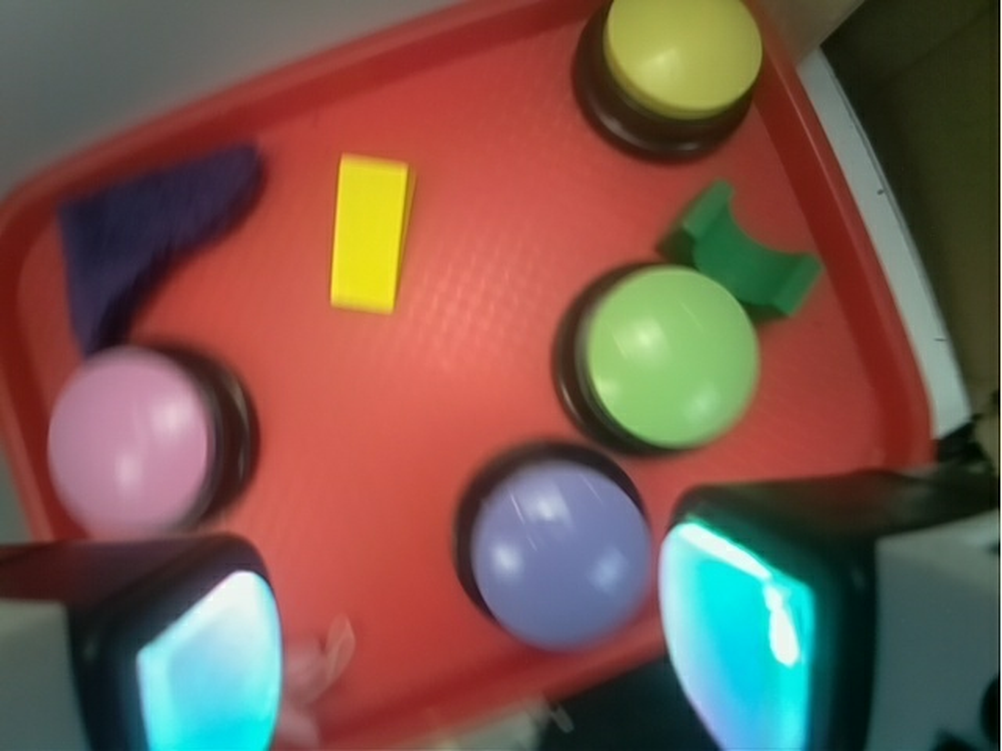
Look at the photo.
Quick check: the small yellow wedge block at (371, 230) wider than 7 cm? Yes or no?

no

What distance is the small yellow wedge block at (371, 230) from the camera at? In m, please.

0.221 m

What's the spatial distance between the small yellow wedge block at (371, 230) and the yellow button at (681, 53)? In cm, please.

15.0 cm

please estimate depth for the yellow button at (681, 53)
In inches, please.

8.1 in

